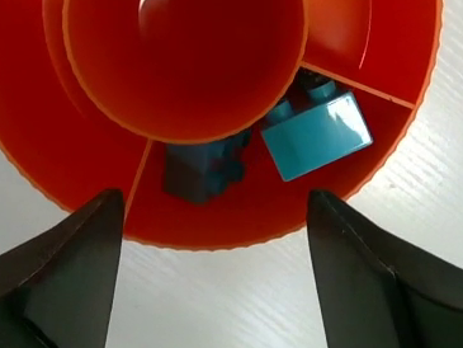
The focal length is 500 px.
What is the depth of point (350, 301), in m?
0.100
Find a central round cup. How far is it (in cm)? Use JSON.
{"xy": [179, 64], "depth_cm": 18.6}
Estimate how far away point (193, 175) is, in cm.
18.3
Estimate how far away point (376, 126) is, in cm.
16.1
